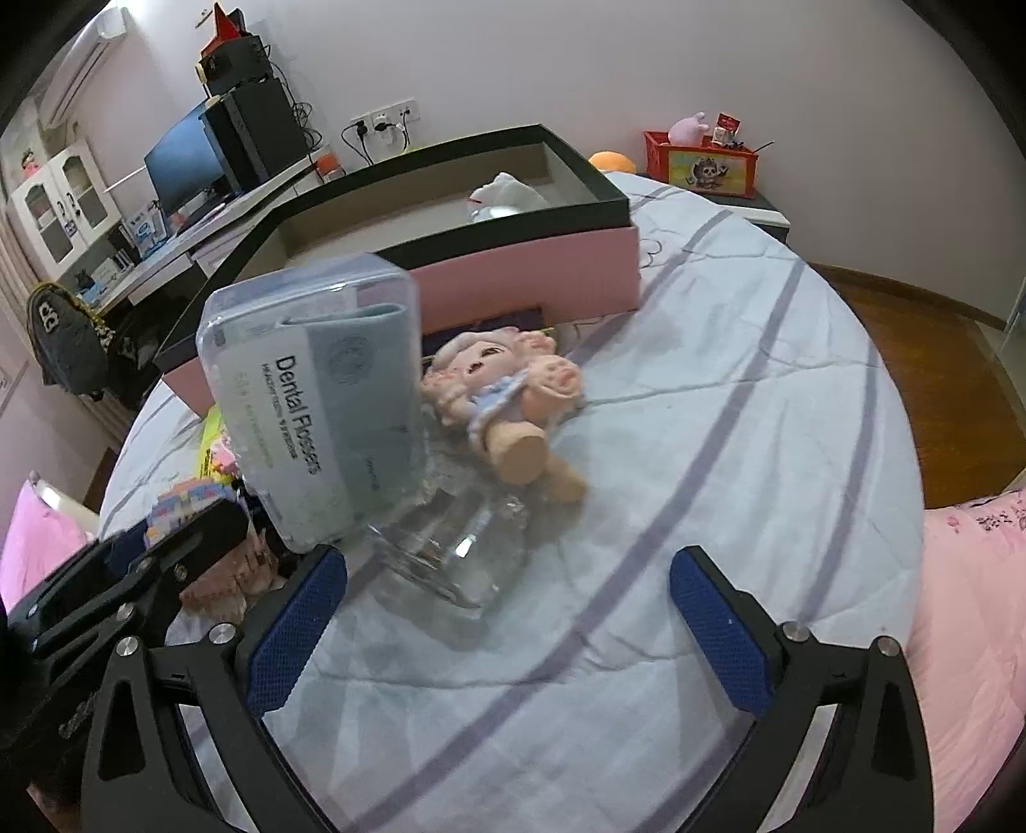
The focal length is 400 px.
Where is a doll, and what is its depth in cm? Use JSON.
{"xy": [504, 383], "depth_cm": 12.3}
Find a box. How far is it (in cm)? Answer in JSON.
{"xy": [706, 169], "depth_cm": 84.3}
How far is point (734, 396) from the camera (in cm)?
14.0
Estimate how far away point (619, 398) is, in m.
0.151
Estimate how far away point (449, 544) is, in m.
0.121
